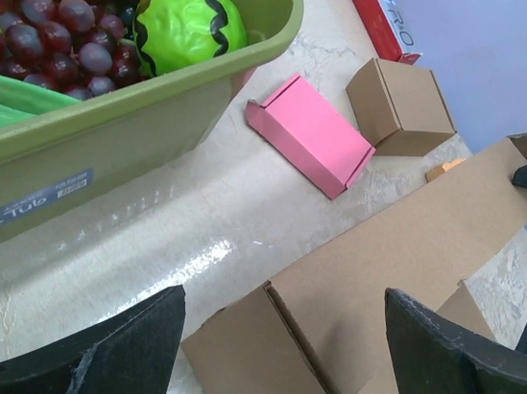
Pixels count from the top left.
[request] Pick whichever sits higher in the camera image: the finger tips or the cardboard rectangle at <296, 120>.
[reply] In the camera image, the cardboard rectangle at <296, 120> appears higher than the finger tips.
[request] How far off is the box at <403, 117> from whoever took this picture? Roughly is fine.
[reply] 446 mm.
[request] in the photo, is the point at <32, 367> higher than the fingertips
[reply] No.
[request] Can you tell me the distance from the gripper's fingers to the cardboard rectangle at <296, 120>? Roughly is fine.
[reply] roughly 296 mm
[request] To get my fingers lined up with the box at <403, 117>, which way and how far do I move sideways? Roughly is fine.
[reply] Approximately 130 mm to the right.
